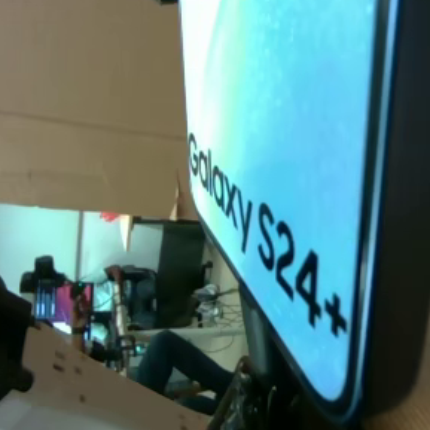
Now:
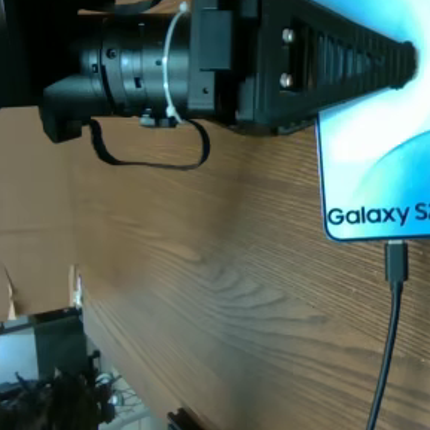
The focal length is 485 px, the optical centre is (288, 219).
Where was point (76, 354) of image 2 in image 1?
[193, 260]
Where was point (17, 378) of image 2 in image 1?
[140, 266]
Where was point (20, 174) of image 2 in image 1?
hidden
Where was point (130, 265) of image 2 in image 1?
hidden
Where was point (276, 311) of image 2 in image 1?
out of view
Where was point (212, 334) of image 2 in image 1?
hidden
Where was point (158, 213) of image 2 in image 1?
hidden
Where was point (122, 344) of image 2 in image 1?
hidden
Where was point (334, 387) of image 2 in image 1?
out of view
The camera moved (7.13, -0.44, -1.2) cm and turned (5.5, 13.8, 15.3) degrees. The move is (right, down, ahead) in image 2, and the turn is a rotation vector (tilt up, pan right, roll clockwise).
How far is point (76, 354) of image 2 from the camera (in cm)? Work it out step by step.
Match in image 1: (193, 260)
Lens distortion: small
With the camera's turn undone = (193, 260) rotated by (-5.5, -13.8, -15.3) degrees = (85, 355)
Disparity in x = 85 - 76 = 9 px, too small to triangulate
Depth by eye ≈ 328.5 cm
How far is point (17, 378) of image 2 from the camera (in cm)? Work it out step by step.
Match in image 1: (140, 266)
Lens distortion: small
With the camera's turn undone = (140, 266) rotated by (-5.5, -13.8, -15.3) degrees = (24, 381)
Disparity in x = 24 - 17 = 7 px, too small to triangulate
Depth by eye ≈ 306.1 cm
